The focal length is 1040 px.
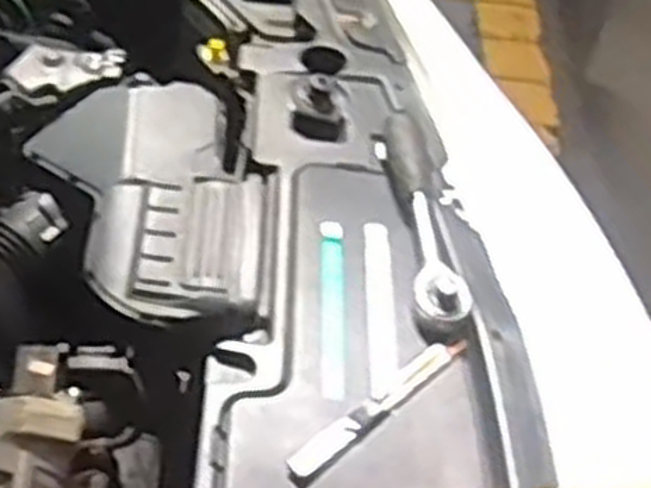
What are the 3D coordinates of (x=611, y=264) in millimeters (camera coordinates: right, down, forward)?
(212, 15, 859)

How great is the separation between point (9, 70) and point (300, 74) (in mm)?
233

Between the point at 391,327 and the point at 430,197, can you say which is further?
the point at 430,197

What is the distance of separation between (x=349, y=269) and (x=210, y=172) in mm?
132

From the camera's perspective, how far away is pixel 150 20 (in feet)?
3.24

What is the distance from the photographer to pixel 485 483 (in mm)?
604

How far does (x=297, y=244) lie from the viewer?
71.4 centimetres

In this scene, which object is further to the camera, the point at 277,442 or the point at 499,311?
the point at 499,311

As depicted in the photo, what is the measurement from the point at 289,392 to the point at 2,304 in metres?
0.20

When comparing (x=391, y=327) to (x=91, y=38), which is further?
(x=91, y=38)

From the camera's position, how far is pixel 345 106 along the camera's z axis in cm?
82.2

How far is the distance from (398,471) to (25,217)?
0.34 meters

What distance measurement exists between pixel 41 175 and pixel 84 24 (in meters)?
0.26

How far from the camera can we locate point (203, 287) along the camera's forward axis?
2.266 ft

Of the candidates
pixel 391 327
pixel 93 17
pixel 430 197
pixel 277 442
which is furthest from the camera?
pixel 93 17

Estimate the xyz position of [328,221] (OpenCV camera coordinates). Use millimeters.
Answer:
(1, -15, 727)

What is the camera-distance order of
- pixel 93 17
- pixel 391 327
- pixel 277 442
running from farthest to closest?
pixel 93 17
pixel 391 327
pixel 277 442

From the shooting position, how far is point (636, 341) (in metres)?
0.83

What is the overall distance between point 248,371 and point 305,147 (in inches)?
7.99

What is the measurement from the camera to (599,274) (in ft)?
2.84

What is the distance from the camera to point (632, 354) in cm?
83.1

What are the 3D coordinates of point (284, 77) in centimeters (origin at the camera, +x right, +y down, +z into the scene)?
(-3.2, -13.0, 81.7)

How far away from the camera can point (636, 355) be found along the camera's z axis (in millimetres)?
828
